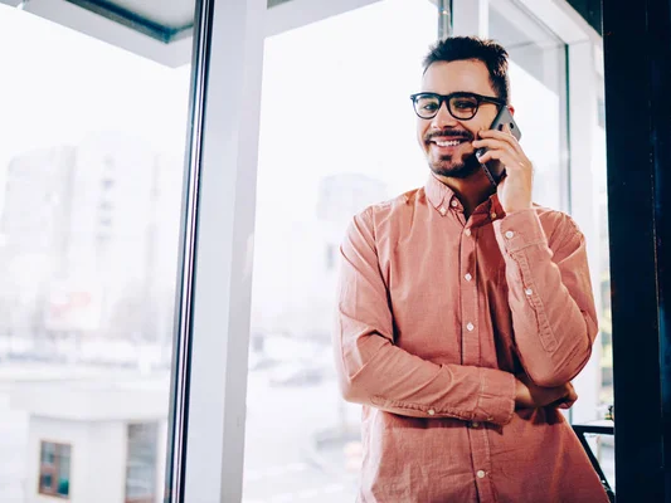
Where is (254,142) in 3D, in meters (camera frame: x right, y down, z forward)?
(-0.20, -0.28, 1.61)

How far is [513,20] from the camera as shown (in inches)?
125

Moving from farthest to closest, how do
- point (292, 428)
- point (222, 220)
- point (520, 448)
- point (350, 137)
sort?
point (292, 428) → point (350, 137) → point (222, 220) → point (520, 448)

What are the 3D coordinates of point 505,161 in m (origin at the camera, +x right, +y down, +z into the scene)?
(0.37, -0.19, 1.37)

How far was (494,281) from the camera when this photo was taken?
1439 millimetres

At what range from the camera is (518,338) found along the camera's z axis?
131 cm

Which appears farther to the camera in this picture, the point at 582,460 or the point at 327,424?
the point at 327,424

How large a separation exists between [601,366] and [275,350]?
219 centimetres

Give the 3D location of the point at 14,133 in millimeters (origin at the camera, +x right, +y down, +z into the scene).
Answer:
(-719, -264, 1425)

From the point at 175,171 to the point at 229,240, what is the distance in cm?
31

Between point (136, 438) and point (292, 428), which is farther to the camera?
point (292, 428)

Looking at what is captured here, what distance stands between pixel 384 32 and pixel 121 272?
62.9 inches

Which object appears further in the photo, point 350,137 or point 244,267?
point 350,137

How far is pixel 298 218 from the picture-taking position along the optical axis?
229cm

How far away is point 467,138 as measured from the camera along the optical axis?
1.45m

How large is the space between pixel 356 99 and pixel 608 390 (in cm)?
205

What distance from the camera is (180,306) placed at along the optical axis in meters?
1.63

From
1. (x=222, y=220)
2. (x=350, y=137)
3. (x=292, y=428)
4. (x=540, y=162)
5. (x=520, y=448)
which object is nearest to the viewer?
(x=520, y=448)

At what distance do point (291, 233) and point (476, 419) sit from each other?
3.82ft

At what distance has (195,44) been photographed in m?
1.73

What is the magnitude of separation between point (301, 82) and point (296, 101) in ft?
0.26

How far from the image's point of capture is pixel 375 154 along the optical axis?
9.48 feet

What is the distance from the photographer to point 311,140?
7.41ft
